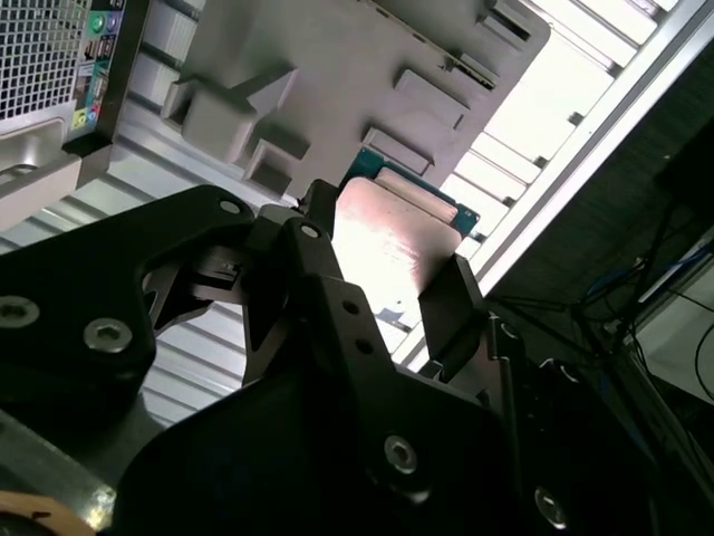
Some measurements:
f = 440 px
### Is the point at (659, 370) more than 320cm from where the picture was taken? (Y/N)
N

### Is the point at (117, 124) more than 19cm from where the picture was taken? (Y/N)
Y

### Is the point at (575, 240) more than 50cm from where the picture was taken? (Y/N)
Y

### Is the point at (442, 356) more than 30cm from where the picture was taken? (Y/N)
N

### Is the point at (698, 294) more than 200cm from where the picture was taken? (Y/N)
N

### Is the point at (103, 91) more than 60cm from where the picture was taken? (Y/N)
N

